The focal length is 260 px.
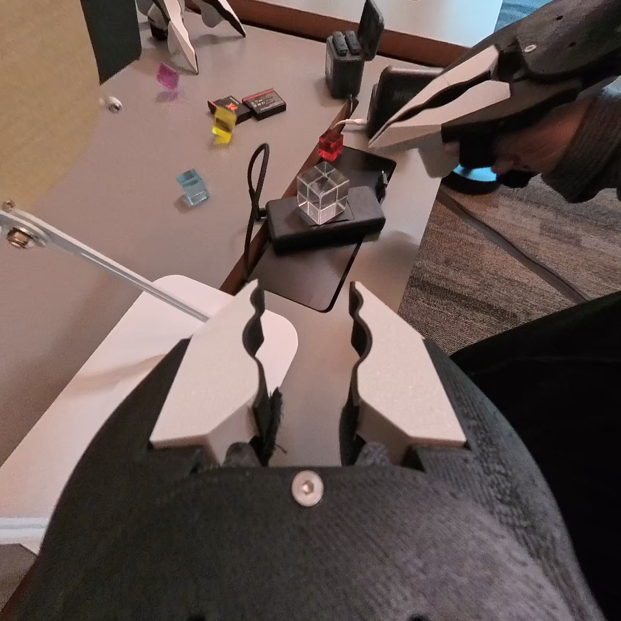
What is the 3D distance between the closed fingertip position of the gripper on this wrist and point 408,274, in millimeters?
171

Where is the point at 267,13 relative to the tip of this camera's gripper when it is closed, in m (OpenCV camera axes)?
(-0.086, -0.574, 0.365)

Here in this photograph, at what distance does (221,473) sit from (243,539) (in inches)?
0.48

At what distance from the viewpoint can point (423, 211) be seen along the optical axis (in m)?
0.32

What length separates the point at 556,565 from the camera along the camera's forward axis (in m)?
0.04

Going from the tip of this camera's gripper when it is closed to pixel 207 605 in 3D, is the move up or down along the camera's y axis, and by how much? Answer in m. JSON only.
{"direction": "down", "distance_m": 0.058}

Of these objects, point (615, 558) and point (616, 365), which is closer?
point (615, 558)

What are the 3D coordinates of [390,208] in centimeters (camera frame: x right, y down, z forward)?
(9.9, -12.7, 32.4)

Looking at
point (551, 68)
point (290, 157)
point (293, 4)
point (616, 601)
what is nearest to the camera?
point (616, 601)

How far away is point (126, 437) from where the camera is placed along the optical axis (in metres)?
0.06

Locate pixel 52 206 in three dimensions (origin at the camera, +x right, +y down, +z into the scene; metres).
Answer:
(-0.311, -0.125, 0.314)

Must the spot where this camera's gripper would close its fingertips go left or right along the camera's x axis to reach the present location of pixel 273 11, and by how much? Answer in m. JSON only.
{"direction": "left", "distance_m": 0.072}

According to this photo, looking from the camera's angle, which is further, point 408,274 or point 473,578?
point 408,274

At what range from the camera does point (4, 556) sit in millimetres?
180

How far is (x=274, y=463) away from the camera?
0.21 meters

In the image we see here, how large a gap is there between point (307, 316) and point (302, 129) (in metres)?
0.30

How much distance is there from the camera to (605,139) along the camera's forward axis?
182 mm

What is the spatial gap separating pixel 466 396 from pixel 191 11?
866mm

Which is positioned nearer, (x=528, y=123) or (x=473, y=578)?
(x=473, y=578)

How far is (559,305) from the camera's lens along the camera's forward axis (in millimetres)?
1067

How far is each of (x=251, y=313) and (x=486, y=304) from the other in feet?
3.98

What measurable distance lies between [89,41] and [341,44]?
380 millimetres

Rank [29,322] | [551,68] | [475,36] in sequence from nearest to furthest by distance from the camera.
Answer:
1. [551,68]
2. [29,322]
3. [475,36]

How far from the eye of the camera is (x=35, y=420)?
216 millimetres

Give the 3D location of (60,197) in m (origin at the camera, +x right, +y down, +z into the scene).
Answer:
(-0.308, -0.139, 0.321)

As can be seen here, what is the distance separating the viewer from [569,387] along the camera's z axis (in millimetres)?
177

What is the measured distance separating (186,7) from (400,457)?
89.1cm
